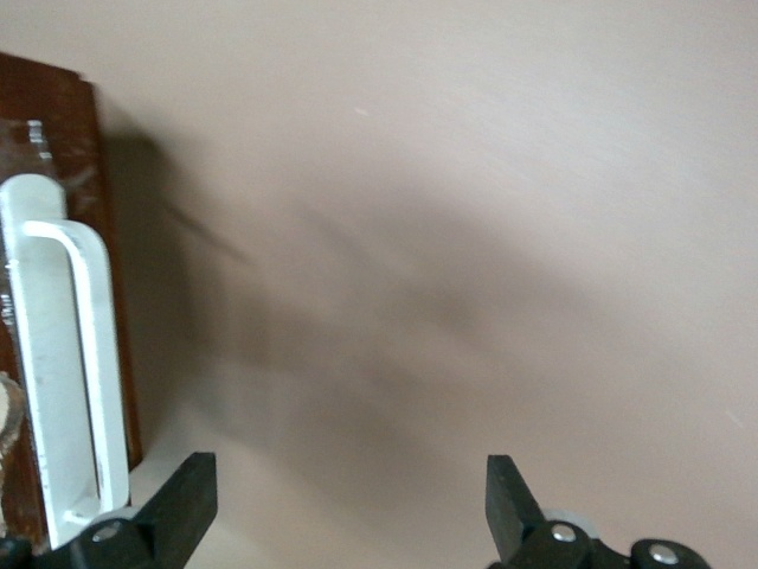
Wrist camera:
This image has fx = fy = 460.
Q: With 220 mm more along my pointing direction, would I still be short of the handle seen at (72, 379)?
A: No.
Q: Side offset from my fingertips to the handle seen at (72, 379)?
A: Left by 176 mm.
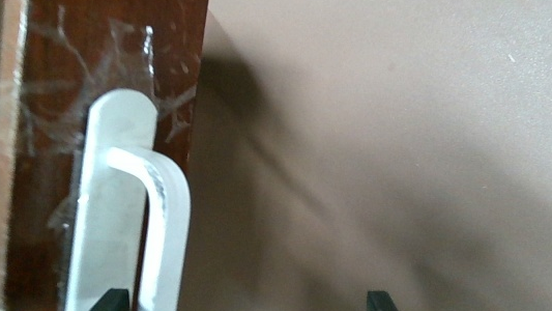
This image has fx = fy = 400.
Q: Side offset from my fingertips to the drawer seen at (96, 101)?
A: Left by 59 mm.
